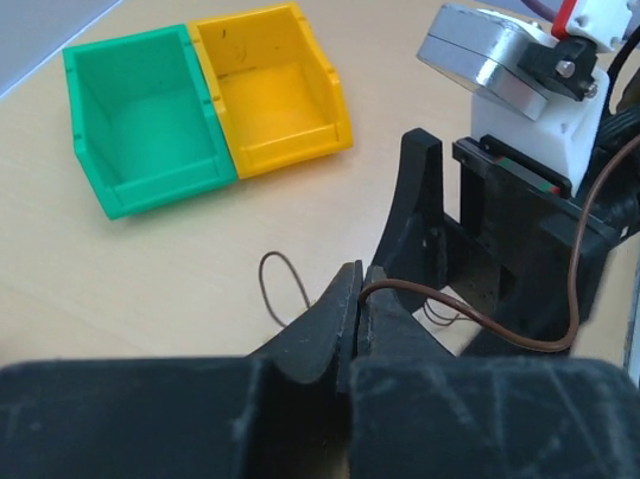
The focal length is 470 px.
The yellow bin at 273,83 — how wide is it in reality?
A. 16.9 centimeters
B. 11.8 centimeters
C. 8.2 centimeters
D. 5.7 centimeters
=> B. 11.8 centimeters
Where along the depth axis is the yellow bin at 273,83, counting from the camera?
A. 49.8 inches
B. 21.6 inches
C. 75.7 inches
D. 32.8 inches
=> B. 21.6 inches
